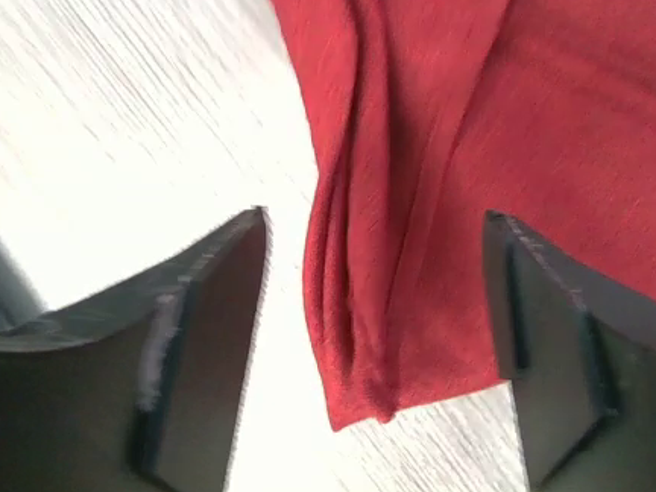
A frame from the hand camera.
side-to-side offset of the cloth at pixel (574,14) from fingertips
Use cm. right by 7 cm
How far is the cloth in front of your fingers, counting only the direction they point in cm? 9 cm
